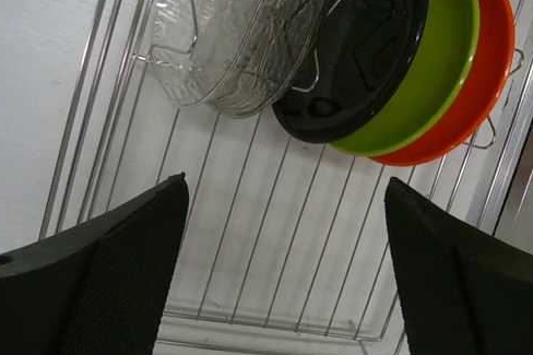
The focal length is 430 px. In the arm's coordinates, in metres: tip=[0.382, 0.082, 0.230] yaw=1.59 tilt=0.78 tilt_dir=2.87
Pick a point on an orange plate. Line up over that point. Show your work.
Orange plate: pixel (485, 82)
Going straight down, the gripper lands at: (225, 121)
Gap right in the picture ≈ 0.140 m
Gap up in the picture ≈ 0.035 m
Picture right, in the arm's axes = (cos(yaw), sin(yaw)) = (cos(1.59), sin(1.59)) = (-0.019, 1.000)
Picture up, in the arm's axes = (-sin(yaw), cos(yaw)) = (-1.000, -0.019)
Move = gap right × picture right + gap up × picture up = 0.140 × (-0.019, 1.000) + 0.035 × (-1.000, -0.019) = (-0.038, 0.139) m
Target = tip + move = (0.382, 0.082) + (-0.038, 0.139) = (0.344, 0.221) m
Distance to move = √((-0.038)² + 0.139²) = 0.144 m
Lined up to begin with (within 0.02 m)? 0.144 ≥ 0.02, so no
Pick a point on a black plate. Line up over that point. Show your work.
Black plate: pixel (369, 38)
Going straight down, the gripper lands at: (225, 121)
Gap right in the picture ≈ 0.091 m
Gap up in the picture ≈ 0.063 m
Picture right, in the arm's axes = (cos(yaw), sin(yaw)) = (cos(1.59), sin(1.59)) = (-0.019, 1.000)
Picture up, in the arm's axes = (-sin(yaw), cos(yaw)) = (-1.000, -0.019)
Move = gap right × picture right + gap up × picture up = 0.091 × (-0.019, 1.000) + 0.063 × (-1.000, -0.019) = (-0.065, 0.090) m
Target = tip + move = (0.382, 0.082) + (-0.065, 0.090) = (0.317, 0.172) m
Distance to move = √((-0.065)² + 0.090²) = 0.111 m
Lined up to begin with (within 0.02 m)? 0.111 ≥ 0.02, so no
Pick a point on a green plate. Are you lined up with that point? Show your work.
Green plate: pixel (431, 83)
Going straight down, the gripper lands at: (225, 121)
Gap right in the picture ≈ 0.111 m
Gap up in the picture ≈ 0.034 m
Picture right, in the arm's axes = (cos(yaw), sin(yaw)) = (cos(1.59), sin(1.59)) = (-0.019, 1.000)
Picture up, in the arm's axes = (-sin(yaw), cos(yaw)) = (-1.000, -0.019)
Move = gap right × picture right + gap up × picture up = 0.111 × (-0.019, 1.000) + 0.034 × (-1.000, -0.019) = (-0.036, 0.110) m
Target = tip + move = (0.382, 0.082) + (-0.036, 0.110) = (0.346, 0.192) m
Distance to move = √((-0.036)² + 0.110²) = 0.116 m
Lined up (within 0.02 m)? 0.116 ≥ 0.02, so no
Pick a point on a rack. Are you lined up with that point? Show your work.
Rack: pixel (284, 280)
Going straight down, the gripper lands at: (225, 121)
Gap right in the picture ≈ 0.052 m
Gap up in the picture ≈ -0.150 m
Picture right, in the arm's axes = (cos(yaw), sin(yaw)) = (cos(1.59), sin(1.59)) = (-0.019, 1.000)
Picture up, in the arm's axes = (-sin(yaw), cos(yaw)) = (-1.000, -0.019)
Move = gap right × picture right + gap up × picture up = 0.052 × (-0.019, 1.000) + (-0.150) × (-1.000, -0.019) = (0.149, 0.055) m
Target = tip + move = (0.382, 0.082) + (0.149, 0.055) = (0.531, 0.137) m
Distance to move = √(0.149² + 0.055²) = 0.159 m
Lined up (within 0.02 m)? 0.159 ≥ 0.02, so no
